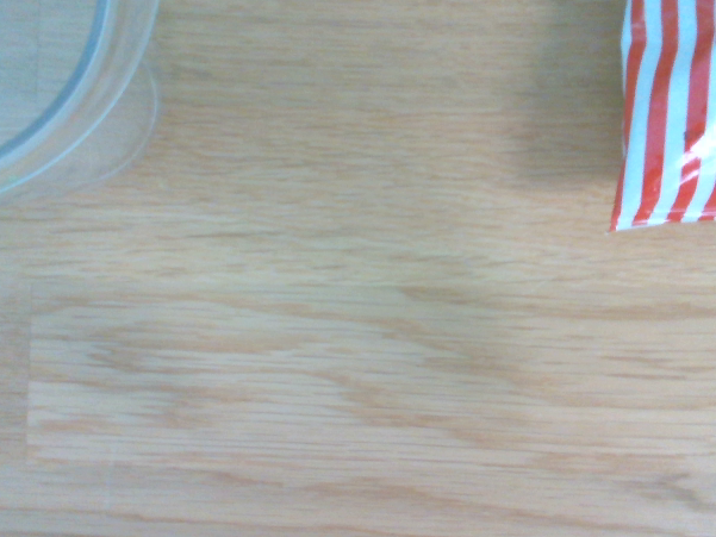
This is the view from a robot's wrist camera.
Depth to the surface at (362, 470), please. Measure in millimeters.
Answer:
238 mm
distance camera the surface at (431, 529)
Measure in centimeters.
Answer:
23.8 cm
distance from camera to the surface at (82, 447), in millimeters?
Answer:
238 mm
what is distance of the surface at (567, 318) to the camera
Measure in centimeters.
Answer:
23.7 cm
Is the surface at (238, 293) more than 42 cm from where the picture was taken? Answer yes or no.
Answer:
No
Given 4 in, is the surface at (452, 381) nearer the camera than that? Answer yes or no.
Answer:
No
